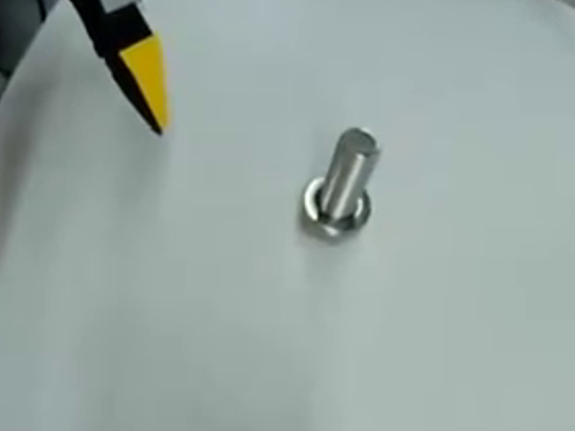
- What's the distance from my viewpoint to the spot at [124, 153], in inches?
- 9.9 inches
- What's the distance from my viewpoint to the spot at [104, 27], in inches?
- 7.3 inches
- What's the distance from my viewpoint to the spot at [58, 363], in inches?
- 7.3 inches
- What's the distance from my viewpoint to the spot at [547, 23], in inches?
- 17.1 inches
